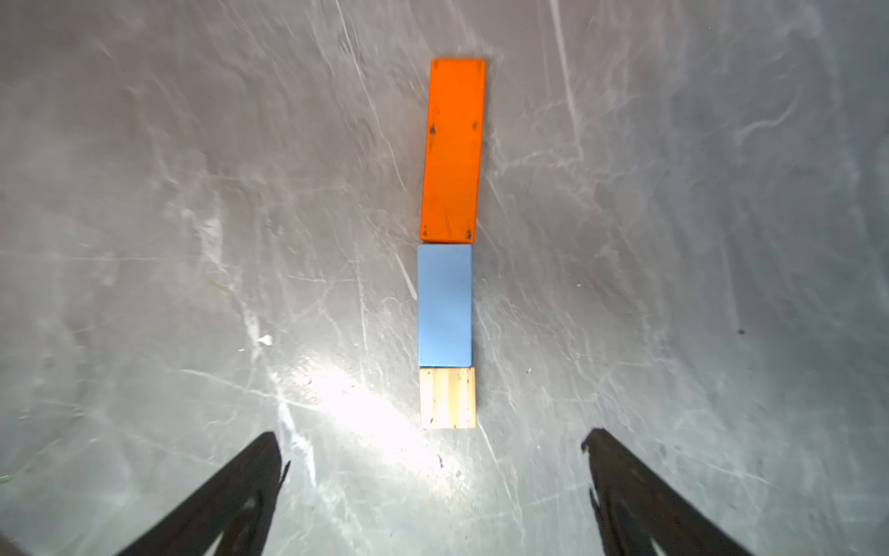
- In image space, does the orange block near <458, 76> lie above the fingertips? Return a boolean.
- True
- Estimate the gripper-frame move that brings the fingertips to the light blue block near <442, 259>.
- Right by 0.3 cm, up by 2.0 cm, forward by 8.6 cm
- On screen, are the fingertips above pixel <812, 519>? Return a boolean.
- True
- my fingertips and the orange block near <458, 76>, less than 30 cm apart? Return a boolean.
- True
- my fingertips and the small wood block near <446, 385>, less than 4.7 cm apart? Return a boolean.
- False
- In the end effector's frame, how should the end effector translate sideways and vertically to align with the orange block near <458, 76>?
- Right by 1.1 cm, up by 10.0 cm
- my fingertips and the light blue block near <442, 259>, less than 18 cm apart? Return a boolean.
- True
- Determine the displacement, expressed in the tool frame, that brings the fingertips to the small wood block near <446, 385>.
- Right by 0.5 cm, down by 3.6 cm, forward by 6.0 cm
